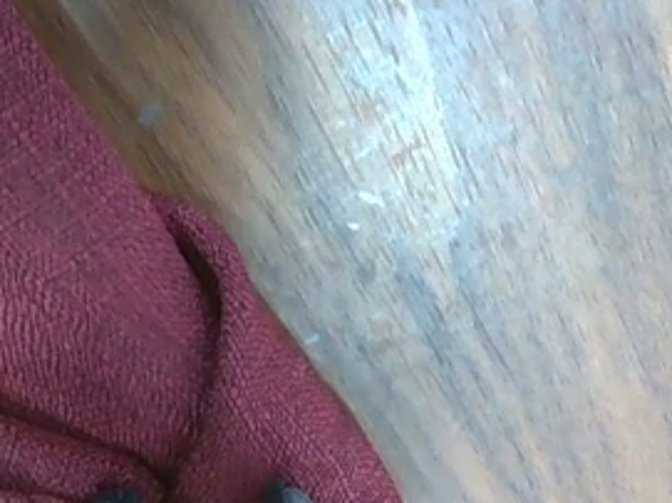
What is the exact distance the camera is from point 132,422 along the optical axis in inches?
5.46

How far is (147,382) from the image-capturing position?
0.137 meters

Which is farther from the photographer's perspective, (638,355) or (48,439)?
(638,355)

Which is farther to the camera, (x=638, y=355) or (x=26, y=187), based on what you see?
(x=638, y=355)

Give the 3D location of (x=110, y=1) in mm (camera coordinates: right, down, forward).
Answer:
(-30, -33, 130)

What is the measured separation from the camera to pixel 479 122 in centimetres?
14.5

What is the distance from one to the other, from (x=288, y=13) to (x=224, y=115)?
1.6 centimetres

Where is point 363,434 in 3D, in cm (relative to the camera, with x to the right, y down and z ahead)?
(0.4, 2.9, 15.5)

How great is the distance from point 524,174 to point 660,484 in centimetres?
6.4

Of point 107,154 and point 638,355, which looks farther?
point 638,355

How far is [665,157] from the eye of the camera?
0.153 metres

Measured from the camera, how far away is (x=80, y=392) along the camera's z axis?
0.443 ft

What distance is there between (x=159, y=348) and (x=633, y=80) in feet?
0.251

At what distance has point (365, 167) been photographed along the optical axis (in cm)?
14.5

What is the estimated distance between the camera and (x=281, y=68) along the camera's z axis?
0.452ft

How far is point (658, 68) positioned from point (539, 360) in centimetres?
4.6

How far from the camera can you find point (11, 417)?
0.438 ft

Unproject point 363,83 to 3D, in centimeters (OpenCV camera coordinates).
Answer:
(0.3, -2.3, 14.0)

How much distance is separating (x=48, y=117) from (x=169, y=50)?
0.070 ft

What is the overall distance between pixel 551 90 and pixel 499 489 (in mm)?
67

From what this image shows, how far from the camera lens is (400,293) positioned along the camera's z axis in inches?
6.00
